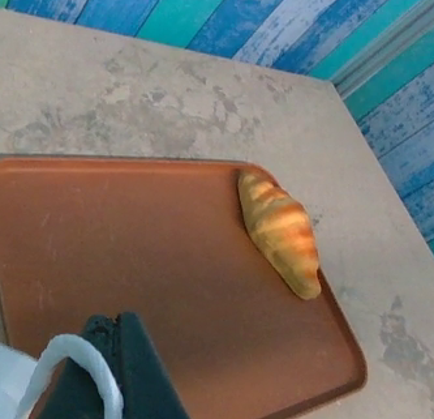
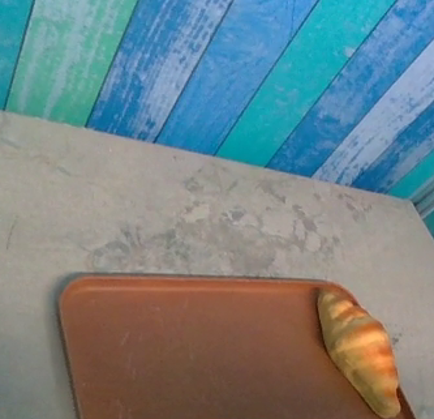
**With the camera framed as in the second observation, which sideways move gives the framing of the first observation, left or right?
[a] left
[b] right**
[b]

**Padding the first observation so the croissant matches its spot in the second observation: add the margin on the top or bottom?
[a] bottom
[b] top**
[b]

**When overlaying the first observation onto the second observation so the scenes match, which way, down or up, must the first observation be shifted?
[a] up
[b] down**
[b]

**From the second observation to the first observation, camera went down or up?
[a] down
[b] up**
[a]

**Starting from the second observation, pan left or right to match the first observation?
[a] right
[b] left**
[a]

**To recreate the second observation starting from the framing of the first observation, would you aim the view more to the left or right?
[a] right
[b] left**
[b]

